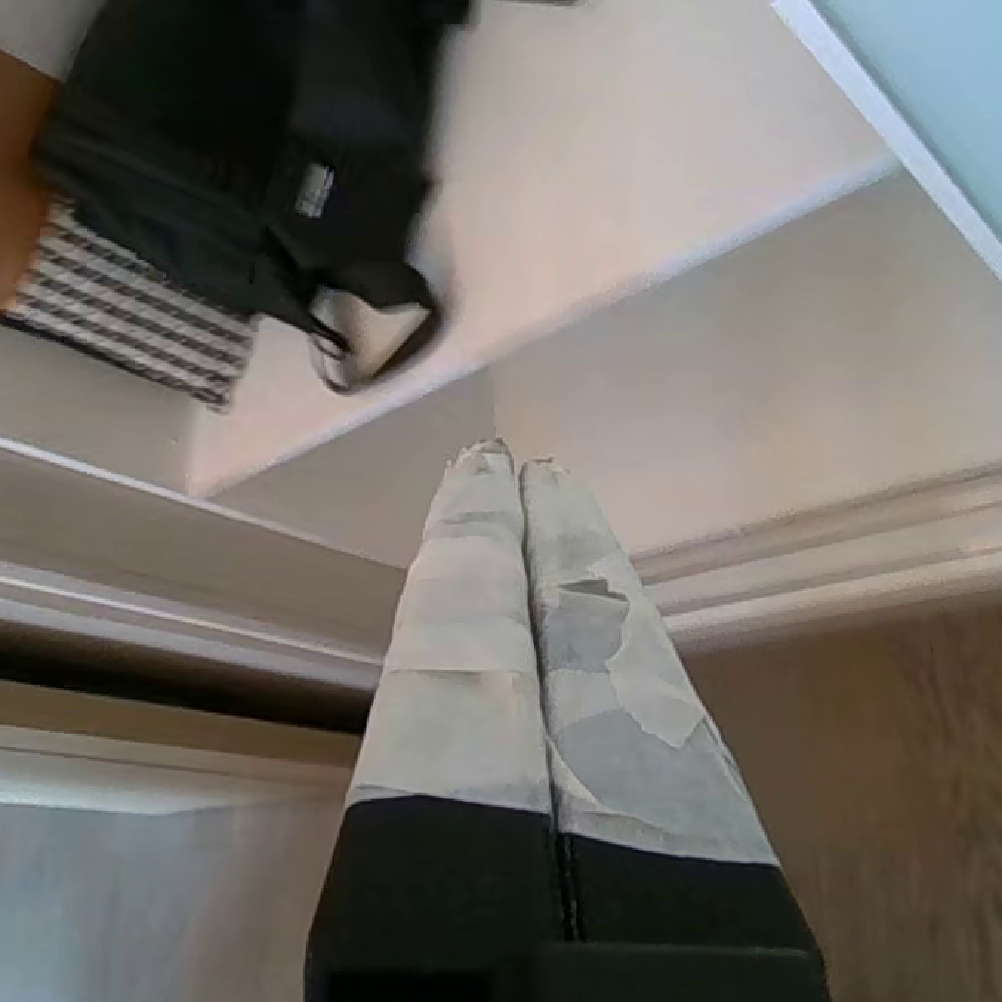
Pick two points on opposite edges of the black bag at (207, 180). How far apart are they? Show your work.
Actual size: about 31.6 cm
Endpoints: (37, 166), (425, 198)
Apparent size = sqrt((425 - 37)^2 + (198 - 166)^2) = 389 px
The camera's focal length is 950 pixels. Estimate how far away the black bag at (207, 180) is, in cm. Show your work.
Depth = focal length * actual size / apparent size = 950 * 31.6 / 389 = 77.2 cm
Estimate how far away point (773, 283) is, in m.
1.064
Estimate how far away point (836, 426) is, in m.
0.971
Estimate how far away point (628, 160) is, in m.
0.623
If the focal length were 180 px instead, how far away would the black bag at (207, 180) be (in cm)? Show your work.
Depth = focal length * actual size / apparent size = 180 * 31.6 / 389 = 14.6 cm
